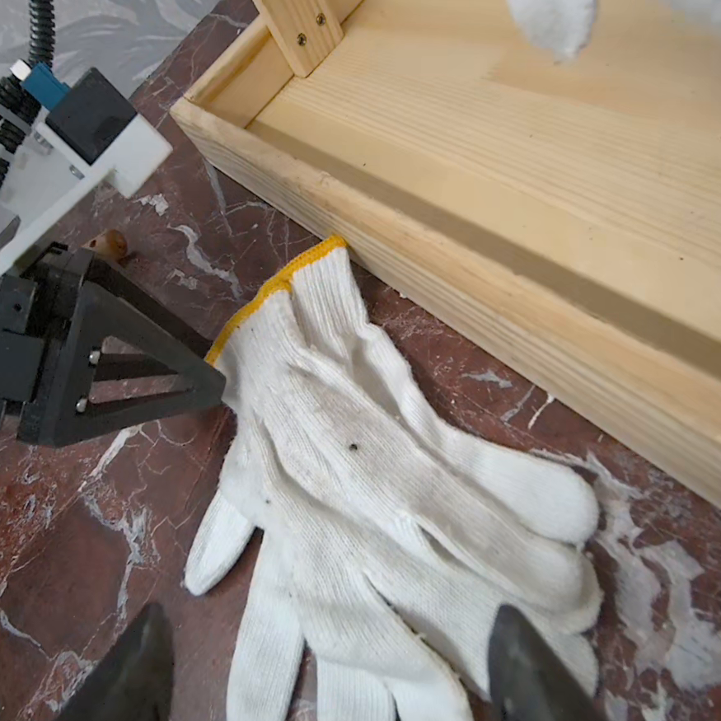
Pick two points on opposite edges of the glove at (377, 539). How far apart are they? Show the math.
Actual size ≈ 13.8 cm
Edges: (227, 692), (477, 439)
Size in the image = √((477 - 227)² + (692 - 439)²) = 356 px
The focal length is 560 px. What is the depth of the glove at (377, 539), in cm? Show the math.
Distance = focal length · actual size / size in the image = 560 · 13.8 / 356 = 21.7 cm
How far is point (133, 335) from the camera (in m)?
0.24
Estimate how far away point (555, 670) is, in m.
0.08
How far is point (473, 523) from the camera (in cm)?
20.0
